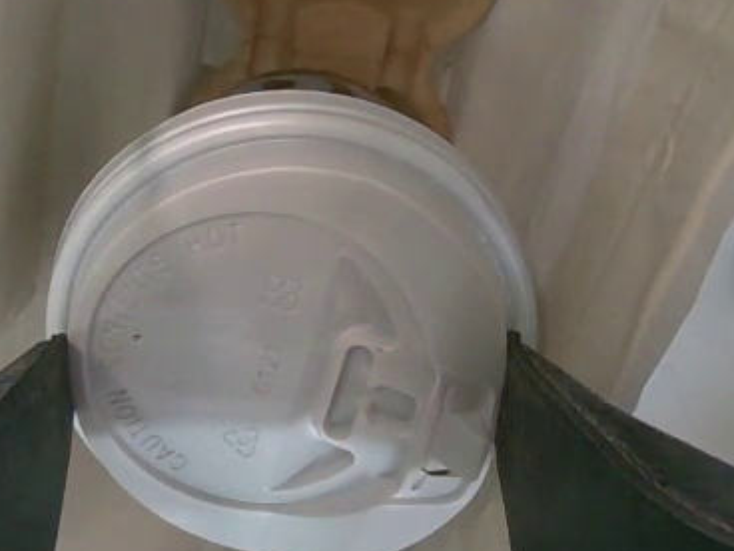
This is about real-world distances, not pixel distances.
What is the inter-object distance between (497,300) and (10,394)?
0.076m

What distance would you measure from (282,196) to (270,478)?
5.1 cm

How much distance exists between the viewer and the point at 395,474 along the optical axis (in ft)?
0.494

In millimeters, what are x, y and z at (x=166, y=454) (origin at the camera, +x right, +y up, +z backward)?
(-35, -31, -149)

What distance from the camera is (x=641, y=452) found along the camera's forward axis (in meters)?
0.099

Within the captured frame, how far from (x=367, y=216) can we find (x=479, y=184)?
0.066 ft

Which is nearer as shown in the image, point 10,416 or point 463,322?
point 10,416

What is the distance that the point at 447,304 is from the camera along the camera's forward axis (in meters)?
0.141

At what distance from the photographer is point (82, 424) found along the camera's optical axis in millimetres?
146

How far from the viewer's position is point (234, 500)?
153 mm

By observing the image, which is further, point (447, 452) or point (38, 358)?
point (447, 452)

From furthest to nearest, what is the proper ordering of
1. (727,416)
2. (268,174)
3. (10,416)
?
(727,416) > (268,174) > (10,416)

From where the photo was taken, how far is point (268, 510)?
153 millimetres

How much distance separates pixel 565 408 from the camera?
114mm

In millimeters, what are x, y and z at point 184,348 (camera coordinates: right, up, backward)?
(-31, -12, -142)

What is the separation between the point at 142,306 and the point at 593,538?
77 millimetres

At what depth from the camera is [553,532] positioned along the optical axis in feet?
0.384

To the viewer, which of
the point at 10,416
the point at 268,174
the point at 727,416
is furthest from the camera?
the point at 727,416

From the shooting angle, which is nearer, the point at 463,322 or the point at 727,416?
the point at 463,322

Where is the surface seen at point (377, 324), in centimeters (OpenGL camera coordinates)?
(0.1, -0.8, -14.2)

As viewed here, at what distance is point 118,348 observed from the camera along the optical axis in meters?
0.142

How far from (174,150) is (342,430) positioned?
55 millimetres
